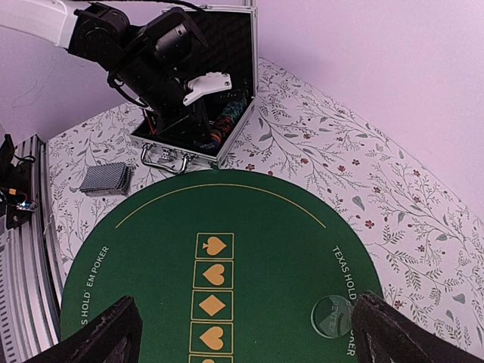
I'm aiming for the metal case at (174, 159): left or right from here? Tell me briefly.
The answer is left.
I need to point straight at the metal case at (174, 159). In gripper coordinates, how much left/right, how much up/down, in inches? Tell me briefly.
It's 5.2 in left and 3.3 in down.
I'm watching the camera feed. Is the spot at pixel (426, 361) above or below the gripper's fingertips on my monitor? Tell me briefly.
In the image, the spot at pixel (426, 361) is below the gripper's fingertips.
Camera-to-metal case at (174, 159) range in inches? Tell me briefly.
Close to 19.2 in.
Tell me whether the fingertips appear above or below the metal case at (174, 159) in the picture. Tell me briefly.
The fingertips appear below the metal case at (174, 159) in the picture.
